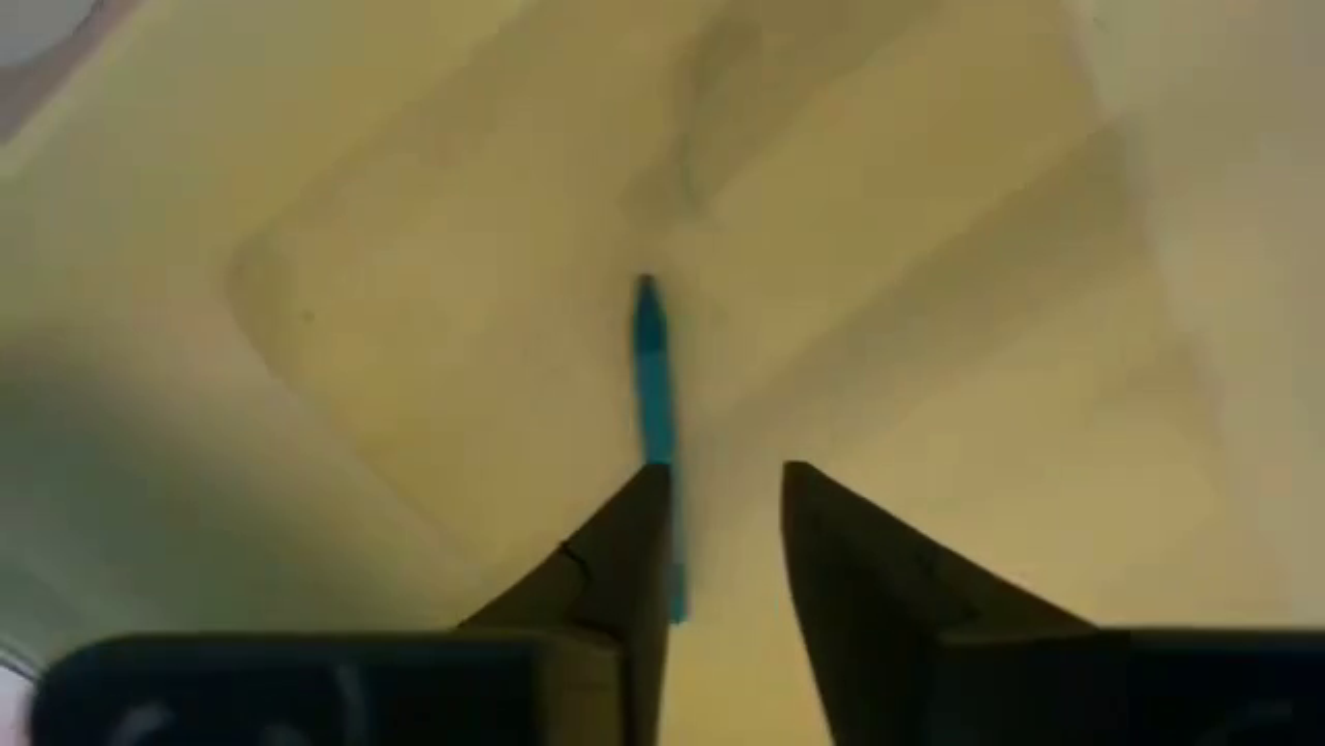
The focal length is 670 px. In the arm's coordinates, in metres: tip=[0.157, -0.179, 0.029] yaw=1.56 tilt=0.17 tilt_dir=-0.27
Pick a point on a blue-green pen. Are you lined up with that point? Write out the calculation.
Blue-green pen: pixel (653, 394)
Where the gripper would land: (724, 392)
Gap right in the picture ≈ -0.014 m
Gap up in the picture ≈ 0.000 m
Picture right, in the arm's axes = (cos(yaw), sin(yaw)) = (cos(1.56), sin(1.56)) = (0.011, 1.000)
Picture up, in the arm's axes = (-sin(yaw), cos(yaw)) = (-1.000, 0.011)
Move = gap right · picture right + gap up · picture up = -0.014 · (0.011, 1.000) + 0.000 · (-1.000, 0.011) = (0.000, -0.014) m
Goal = tip + move = (0.157, -0.179) + (0.000, -0.014) = (0.157, -0.193) m
Distance to move = √(0.000² + (-0.014)²) = 0.014 m
Lined up (within 0.02 m)? 0.014 < 0.02, so yes
